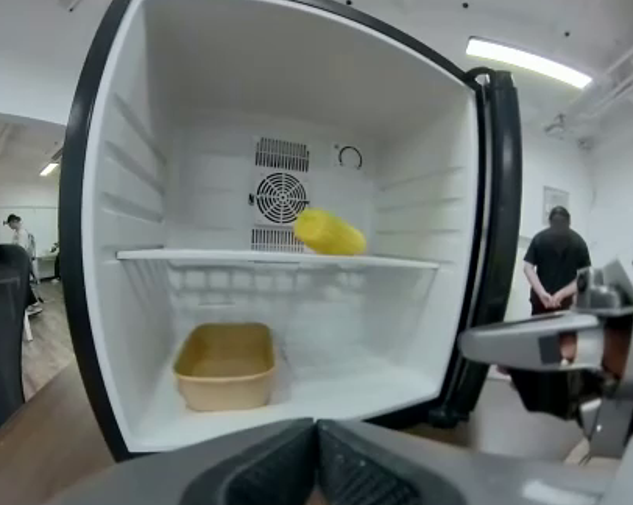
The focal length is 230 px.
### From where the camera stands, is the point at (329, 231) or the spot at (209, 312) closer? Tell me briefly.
the point at (329, 231)

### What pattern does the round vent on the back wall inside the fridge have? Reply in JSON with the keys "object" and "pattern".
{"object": "round vent", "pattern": "concentric rings of slots"}

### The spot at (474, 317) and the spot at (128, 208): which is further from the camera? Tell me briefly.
The spot at (474, 317) is more distant.

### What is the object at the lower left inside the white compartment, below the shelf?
It is an empty-looking tan container with an open top.

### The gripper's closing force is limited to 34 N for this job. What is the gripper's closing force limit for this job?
34 N

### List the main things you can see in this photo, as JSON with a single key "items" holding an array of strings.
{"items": ["open fridge", "shelf", "yellow object", "tan container", "vents", "gripper", "person in dark clothes", "ceiling light"]}

